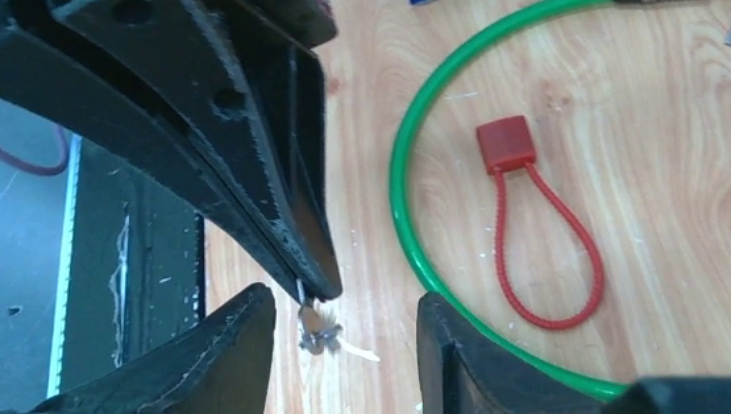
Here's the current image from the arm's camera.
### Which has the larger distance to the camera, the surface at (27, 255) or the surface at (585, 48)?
Depth comparison of the surface at (27, 255) and the surface at (585, 48): the farther is the surface at (27, 255).

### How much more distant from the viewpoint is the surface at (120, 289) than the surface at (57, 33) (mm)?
In this image, the surface at (120, 289) is behind the surface at (57, 33) by roughly 327 millimeters.

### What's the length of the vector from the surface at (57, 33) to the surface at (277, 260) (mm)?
The real-world distance between the surface at (57, 33) and the surface at (277, 260) is approximately 83 millimeters.

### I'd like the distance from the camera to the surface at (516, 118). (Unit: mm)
The surface at (516, 118) appears at a camera distance of 375 millimeters.

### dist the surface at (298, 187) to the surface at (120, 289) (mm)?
The distance separating the surface at (298, 187) and the surface at (120, 289) is roughly 321 millimeters.

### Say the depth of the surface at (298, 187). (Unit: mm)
The image puts the surface at (298, 187) at a depth of 174 millimeters.

